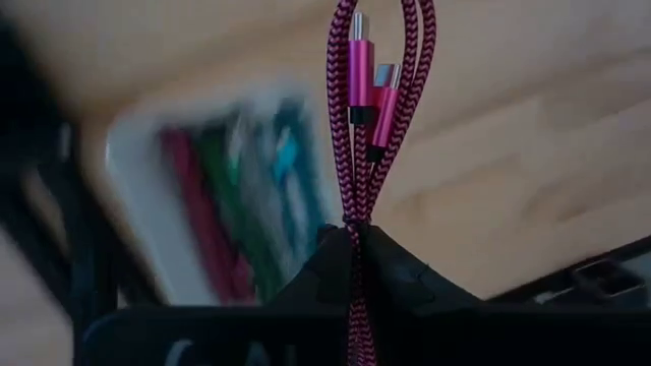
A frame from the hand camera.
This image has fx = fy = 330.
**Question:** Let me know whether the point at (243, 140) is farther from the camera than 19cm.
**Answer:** Yes

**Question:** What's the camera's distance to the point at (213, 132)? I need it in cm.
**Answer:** 29.3cm

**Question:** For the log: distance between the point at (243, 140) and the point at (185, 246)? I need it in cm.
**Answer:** 11.9cm

